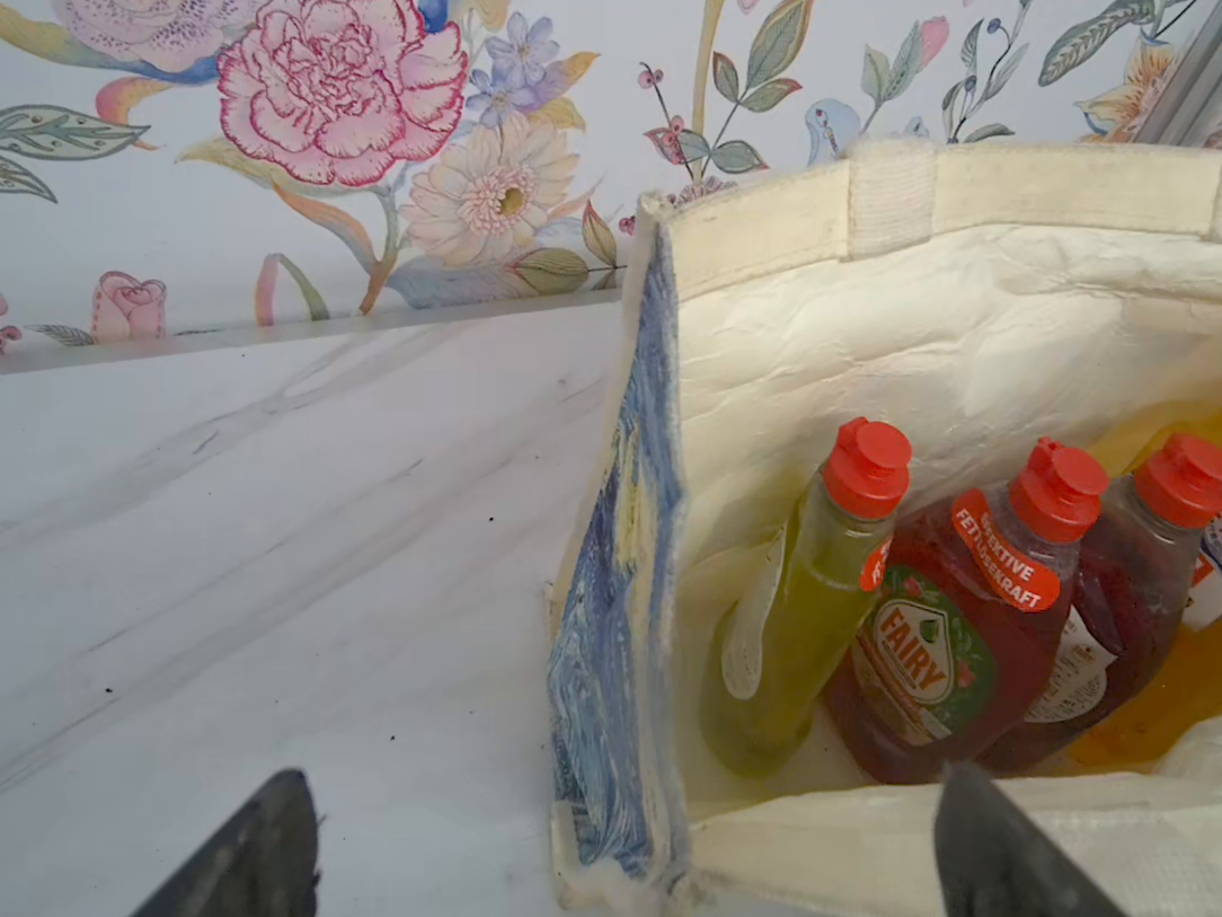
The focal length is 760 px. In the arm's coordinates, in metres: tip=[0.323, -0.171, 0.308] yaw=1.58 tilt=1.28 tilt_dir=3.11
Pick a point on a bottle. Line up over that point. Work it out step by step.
Bottle: pixel (787, 628)
Spot straight below the gripper: below the picture
Gap right in the picture ≈ 0.088 m
Gap up in the picture ≈ 0.124 m
Picture right, in the arm's axes = (cos(yaw), sin(yaw)) = (cos(1.58), sin(1.58)) = (-0.009, 1.000)
Picture up, in the arm's axes = (-sin(yaw), cos(yaw)) = (-1.000, -0.009)
Move = gap right × picture right + gap up × picture up = 0.088 × (-0.009, 1.000) + 0.124 × (-1.000, -0.009) = (-0.125, 0.087) m
New position = tip + move = (0.323, -0.171) + (-0.125, 0.087) = (0.198, -0.084) m
Distance to move = √((-0.125)² + 0.087²) = 0.152 m
Lined up already (within 0.02 m)? 0.152 ≥ 0.02, so no
